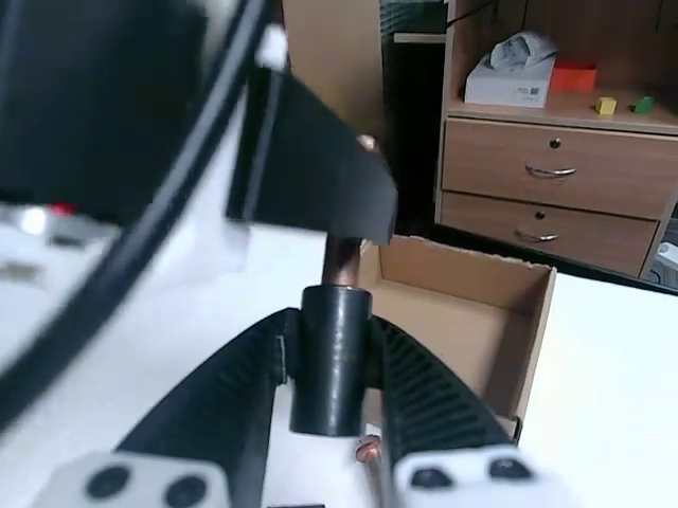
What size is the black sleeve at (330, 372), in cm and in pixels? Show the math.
Real span ~ 3.9 cm
Edges: (325, 436), (338, 285)
Apparent span = sqrt((338 - 325)**2 + (436 - 285)**2) = 152 px
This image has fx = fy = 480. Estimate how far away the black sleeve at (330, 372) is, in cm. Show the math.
Depth = focal length * real span / apparent span = 480 * 3.9 / 152 = 12.3 cm
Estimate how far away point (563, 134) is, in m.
0.930
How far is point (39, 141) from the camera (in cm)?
6.6
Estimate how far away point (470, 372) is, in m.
0.341
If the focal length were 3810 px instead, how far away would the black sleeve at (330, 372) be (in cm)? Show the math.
Depth = focal length * real span / apparent span = 3810 * 3.9 / 152 = 97.8 cm
